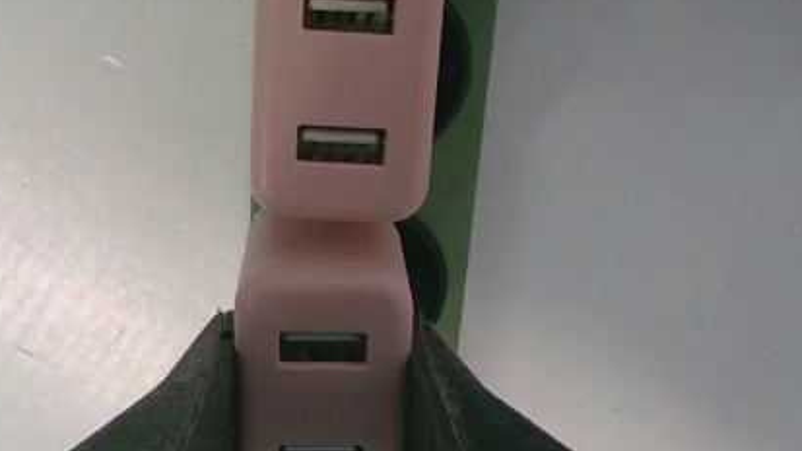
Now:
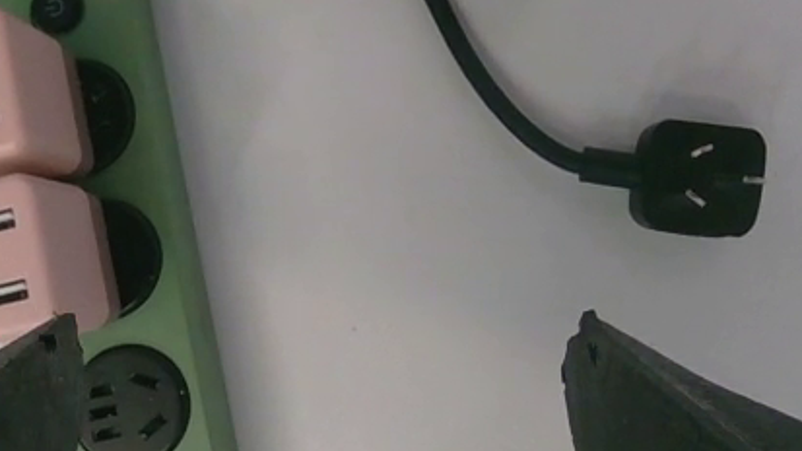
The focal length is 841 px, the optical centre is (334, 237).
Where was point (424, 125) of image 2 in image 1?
[791, 183]
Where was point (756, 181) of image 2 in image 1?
out of view
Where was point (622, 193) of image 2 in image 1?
out of view
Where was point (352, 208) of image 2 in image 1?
[665, 272]
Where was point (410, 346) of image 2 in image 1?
[679, 447]
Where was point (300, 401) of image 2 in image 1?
out of view
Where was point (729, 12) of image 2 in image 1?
out of view
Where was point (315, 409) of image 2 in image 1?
out of view
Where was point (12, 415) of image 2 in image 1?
on the gripper
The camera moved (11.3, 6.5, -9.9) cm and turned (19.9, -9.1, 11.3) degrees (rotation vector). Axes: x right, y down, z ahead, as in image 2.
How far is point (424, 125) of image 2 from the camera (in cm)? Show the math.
Same point in image 1: (791, 183)
Lens distortion: small
With the camera's turn undone = (791, 183) rotated by (-19.9, 9.1, -11.3) degrees = (1002, 373)
Parallax in x = 1002 - 424 = 578 px
Pixels from centre = 1002 - 334 = 668 px
Depth = (focal length × move right - pixels from centre × move ahead) / parallax = (841 × 11.3 - 668 × (-9.9)) / 578 = (9503.3 - (-6613.2)) / 578 = 16116.5 / 578 = 27.9 cm
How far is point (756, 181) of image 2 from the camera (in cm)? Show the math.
Same point in image 1: out of view, so can't triangulate
Estimated depth ≈ 24.5 cm
